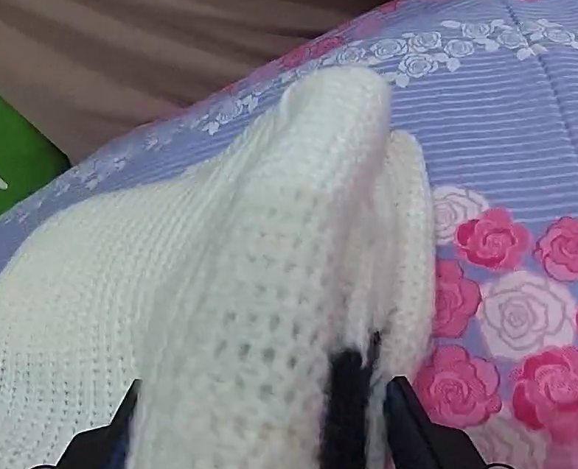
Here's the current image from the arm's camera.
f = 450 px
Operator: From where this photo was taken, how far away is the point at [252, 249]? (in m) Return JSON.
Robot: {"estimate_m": 0.102}
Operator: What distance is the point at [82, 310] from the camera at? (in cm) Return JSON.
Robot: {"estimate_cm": 16.4}
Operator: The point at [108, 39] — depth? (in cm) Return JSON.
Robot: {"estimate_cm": 45.3}
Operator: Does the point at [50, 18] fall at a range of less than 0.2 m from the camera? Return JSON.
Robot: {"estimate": false}
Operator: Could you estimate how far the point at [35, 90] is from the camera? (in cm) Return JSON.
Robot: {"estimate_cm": 52.6}
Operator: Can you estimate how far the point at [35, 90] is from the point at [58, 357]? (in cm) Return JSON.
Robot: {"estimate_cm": 51.4}
